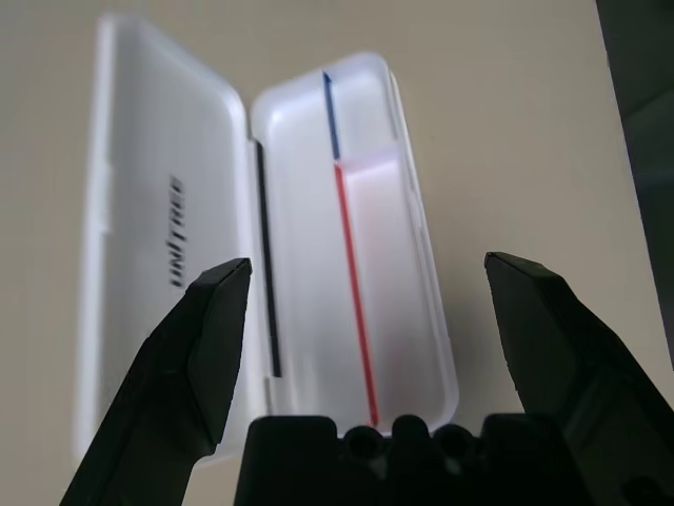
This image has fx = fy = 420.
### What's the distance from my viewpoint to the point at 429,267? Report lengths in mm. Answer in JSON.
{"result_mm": 200}

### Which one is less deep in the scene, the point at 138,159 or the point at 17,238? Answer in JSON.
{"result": "point at 138,159"}

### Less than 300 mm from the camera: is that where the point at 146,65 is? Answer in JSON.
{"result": true}

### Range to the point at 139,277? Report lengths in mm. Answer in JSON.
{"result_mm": 163}

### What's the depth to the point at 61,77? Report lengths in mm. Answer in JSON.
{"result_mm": 350}

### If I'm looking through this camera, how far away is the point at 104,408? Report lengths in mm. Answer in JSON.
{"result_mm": 133}

